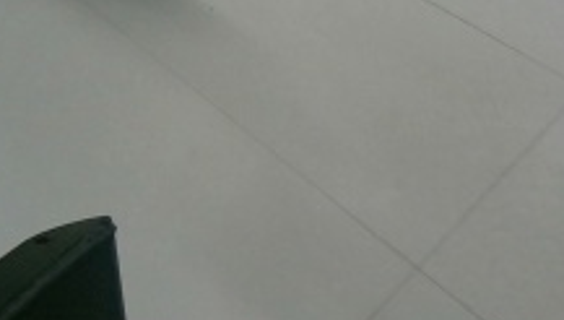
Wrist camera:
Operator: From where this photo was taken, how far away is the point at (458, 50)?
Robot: approximately 217 mm
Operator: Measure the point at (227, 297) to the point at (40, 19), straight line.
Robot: approximately 164 mm
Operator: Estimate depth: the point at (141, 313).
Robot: approximately 186 mm
